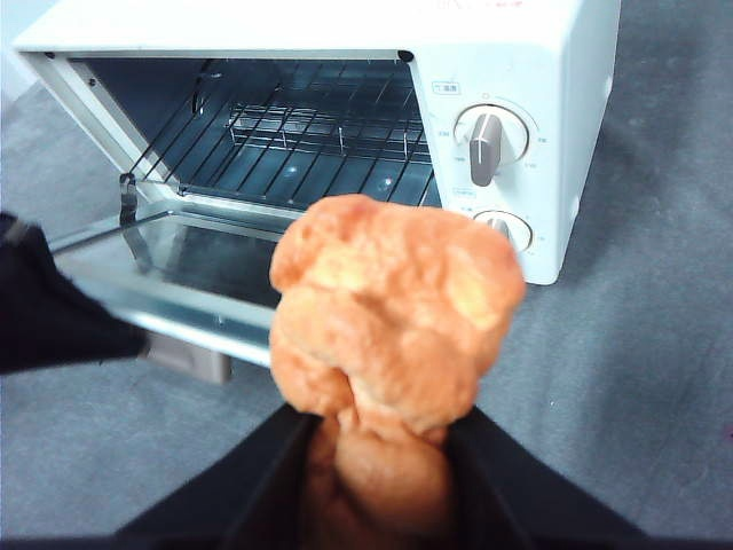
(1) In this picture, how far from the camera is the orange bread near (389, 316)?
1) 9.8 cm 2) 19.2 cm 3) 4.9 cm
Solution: 1)
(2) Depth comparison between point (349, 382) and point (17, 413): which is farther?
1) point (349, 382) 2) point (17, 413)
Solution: 2)
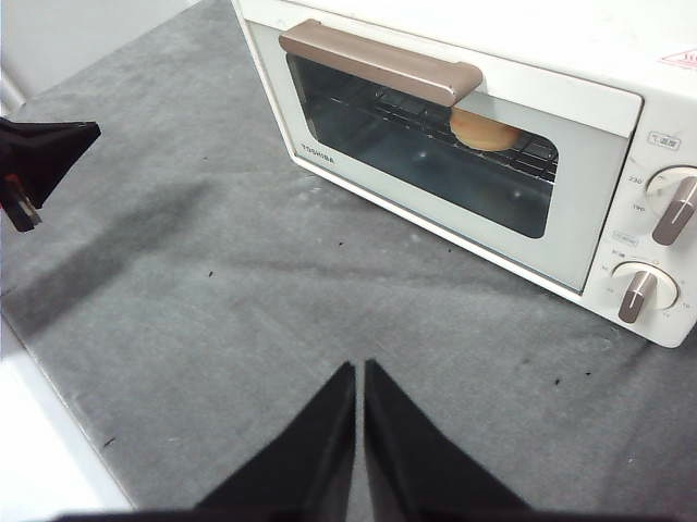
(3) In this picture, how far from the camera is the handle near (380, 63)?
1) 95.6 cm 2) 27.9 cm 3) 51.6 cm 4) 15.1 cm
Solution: 2)
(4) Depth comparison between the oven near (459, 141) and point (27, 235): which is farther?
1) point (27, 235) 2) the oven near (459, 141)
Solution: 1)
